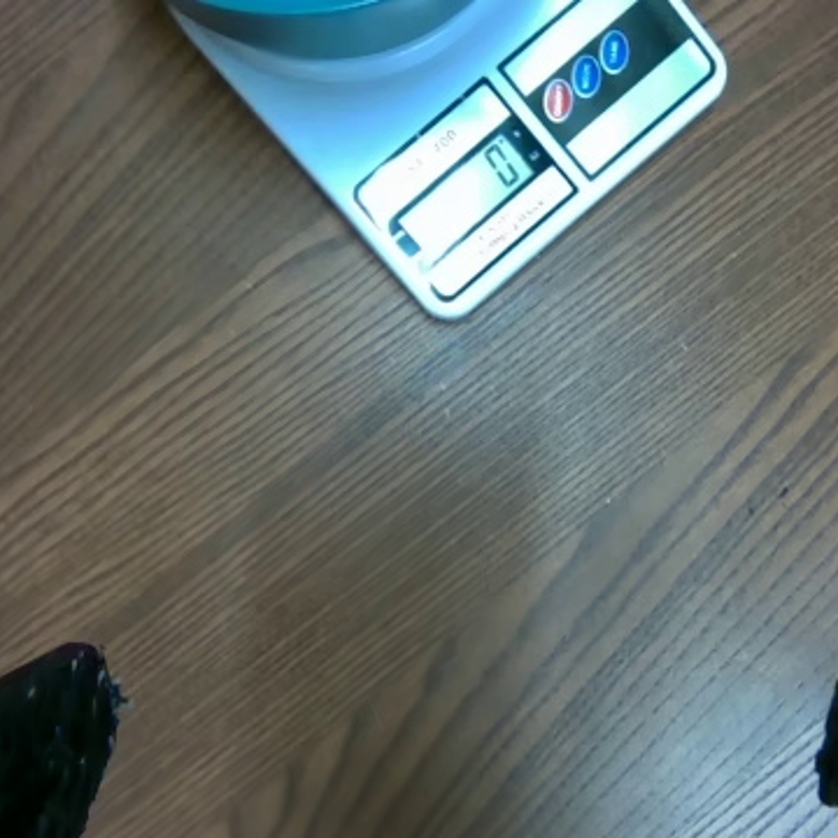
Give an estimate of the distance between the scale near <466, 136> and the display near <487, 178>.
[A] 1.7 cm
[B] 3.6 cm
=> [A] 1.7 cm
Before I go further, how long is the display near <487, 178>?
[A] 5.3 cm
[B] 2.7 cm
=> [A] 5.3 cm
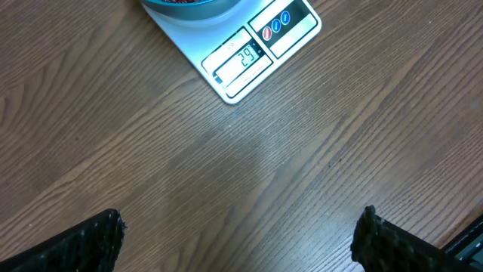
Give an estimate of the distance between the scale near <237, 44> and the display near <247, 56>. Report lengths in centimetres.
=> 1.7 cm
